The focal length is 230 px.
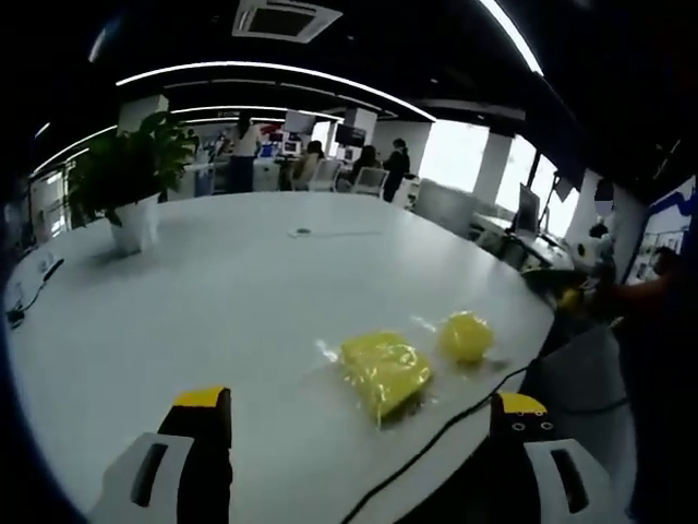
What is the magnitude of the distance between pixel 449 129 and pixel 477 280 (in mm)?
5641

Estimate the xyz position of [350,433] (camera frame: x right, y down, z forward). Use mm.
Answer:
(-10, 143, 190)

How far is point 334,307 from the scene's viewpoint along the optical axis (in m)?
0.357

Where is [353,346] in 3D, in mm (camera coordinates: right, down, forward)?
(-8, 64, 238)

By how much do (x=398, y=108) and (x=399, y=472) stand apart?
664.8cm

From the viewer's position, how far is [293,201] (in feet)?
2.889

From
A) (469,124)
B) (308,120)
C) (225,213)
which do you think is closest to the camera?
(225,213)

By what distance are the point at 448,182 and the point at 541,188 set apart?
2.243 meters

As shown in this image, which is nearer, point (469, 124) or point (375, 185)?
point (375, 185)

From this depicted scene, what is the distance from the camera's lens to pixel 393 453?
0.583 feet

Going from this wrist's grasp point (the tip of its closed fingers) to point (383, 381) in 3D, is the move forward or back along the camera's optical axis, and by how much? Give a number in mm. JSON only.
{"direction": "forward", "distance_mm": 85}

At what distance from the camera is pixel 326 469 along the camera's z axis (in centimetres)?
15.3

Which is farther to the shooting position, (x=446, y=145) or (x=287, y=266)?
(x=446, y=145)

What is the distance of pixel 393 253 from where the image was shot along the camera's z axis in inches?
23.27

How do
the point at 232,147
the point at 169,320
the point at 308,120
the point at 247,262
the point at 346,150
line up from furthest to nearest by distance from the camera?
the point at 346,150 → the point at 308,120 → the point at 232,147 → the point at 247,262 → the point at 169,320

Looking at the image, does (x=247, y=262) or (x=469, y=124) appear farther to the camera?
(x=469, y=124)

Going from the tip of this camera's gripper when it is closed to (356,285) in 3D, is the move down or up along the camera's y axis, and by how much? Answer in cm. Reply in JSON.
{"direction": "up", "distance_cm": 5.1}

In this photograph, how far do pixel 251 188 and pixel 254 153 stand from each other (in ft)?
1.448

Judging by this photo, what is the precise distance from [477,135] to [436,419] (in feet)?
18.748

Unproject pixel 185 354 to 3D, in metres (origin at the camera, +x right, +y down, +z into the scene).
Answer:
(-0.212, 0.082, 0.210)

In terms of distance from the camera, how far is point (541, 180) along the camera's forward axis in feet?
9.842

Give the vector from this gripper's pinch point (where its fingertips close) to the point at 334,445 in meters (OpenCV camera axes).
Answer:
(-0.023, 0.098, 0.052)

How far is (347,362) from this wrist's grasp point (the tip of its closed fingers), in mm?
106

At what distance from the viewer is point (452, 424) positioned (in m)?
0.213

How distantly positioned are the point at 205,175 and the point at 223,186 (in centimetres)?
37.6

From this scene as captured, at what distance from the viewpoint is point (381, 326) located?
33.8 cm

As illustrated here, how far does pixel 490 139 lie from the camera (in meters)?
3.727
